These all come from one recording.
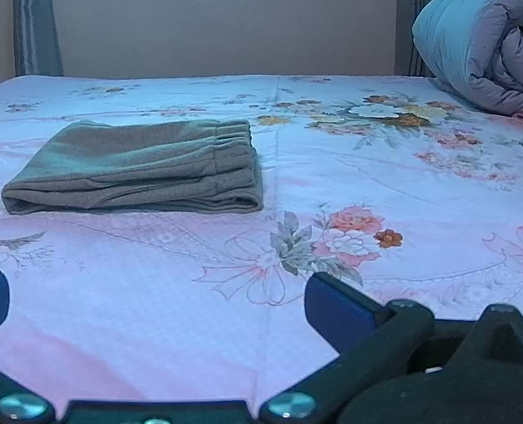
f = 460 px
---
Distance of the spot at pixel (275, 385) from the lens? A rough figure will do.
The depth is 275 mm.
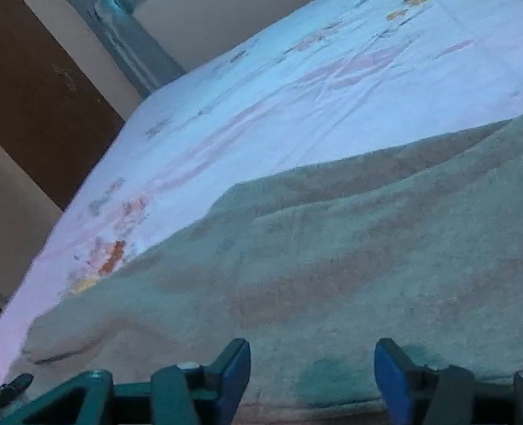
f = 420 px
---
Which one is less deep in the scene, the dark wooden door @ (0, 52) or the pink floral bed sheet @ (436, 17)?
The pink floral bed sheet.
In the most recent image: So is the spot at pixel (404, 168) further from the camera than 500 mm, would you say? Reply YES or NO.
NO
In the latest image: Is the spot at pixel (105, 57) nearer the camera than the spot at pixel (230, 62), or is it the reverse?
The spot at pixel (230, 62).
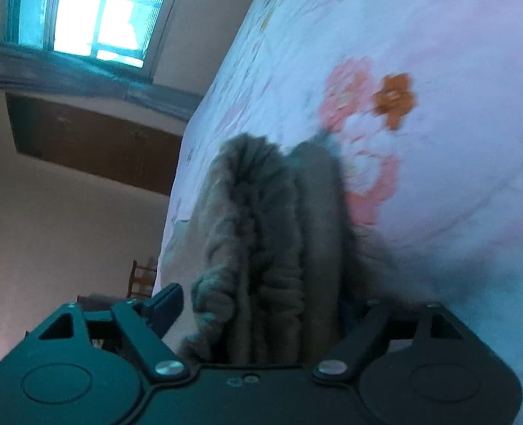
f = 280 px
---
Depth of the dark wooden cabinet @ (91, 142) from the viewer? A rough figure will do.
Around 2157 mm.
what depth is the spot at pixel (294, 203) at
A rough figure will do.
The depth is 118 mm.
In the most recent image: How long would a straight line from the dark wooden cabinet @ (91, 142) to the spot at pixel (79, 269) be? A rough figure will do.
That's roughly 1162 mm.
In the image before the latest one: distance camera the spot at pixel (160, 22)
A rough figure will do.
1761 mm or so.
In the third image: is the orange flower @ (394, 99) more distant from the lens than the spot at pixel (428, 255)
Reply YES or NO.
YES
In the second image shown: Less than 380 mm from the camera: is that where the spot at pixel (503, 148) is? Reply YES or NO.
YES
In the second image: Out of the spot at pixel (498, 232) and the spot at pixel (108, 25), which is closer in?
That's the spot at pixel (498, 232).
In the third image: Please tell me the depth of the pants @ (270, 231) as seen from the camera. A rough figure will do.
Estimated at 117 mm.
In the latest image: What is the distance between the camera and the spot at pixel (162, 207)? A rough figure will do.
That's 2775 mm.
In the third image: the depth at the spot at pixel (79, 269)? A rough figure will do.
The depth is 2087 mm.
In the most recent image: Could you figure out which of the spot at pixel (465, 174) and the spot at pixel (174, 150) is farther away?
That's the spot at pixel (174, 150).
